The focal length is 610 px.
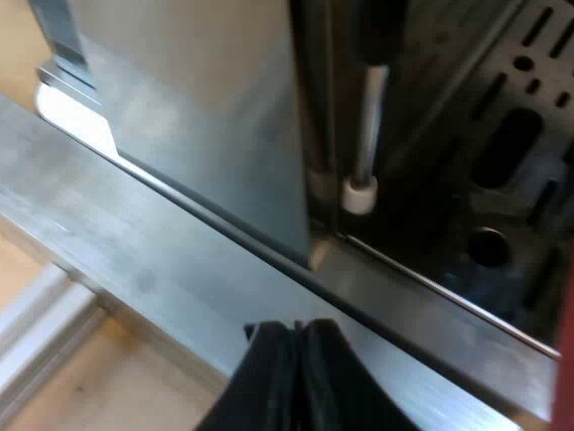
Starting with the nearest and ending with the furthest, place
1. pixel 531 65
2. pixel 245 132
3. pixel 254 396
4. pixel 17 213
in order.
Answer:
pixel 254 396
pixel 245 132
pixel 17 213
pixel 531 65

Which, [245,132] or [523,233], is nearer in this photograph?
[245,132]

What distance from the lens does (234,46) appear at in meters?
0.194

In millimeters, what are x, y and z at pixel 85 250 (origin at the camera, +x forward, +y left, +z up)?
(264, 87, -15)

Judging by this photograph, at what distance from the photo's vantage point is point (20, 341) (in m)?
0.270

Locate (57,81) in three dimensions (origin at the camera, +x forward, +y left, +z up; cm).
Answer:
(32.9, 12.2, 7.2)

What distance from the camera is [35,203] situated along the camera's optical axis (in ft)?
0.914

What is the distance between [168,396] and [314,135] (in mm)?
148

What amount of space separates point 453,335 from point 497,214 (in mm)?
60

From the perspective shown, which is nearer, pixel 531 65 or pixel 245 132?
pixel 245 132

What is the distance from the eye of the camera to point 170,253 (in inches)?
10.35

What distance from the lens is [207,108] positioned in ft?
0.760

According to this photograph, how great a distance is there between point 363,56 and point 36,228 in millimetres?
173

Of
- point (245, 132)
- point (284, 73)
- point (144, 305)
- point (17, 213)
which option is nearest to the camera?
point (284, 73)

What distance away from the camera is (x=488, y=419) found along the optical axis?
22.9 centimetres

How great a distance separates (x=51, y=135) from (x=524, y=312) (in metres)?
0.232

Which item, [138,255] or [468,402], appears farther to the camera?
[138,255]

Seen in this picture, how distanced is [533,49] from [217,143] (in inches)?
7.15

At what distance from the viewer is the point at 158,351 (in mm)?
290

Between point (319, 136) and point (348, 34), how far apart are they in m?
0.044

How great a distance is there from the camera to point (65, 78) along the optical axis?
0.325 meters

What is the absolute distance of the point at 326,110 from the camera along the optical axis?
7.96 inches

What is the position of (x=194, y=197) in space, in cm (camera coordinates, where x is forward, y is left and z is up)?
(28.4, 4.3, 0.8)
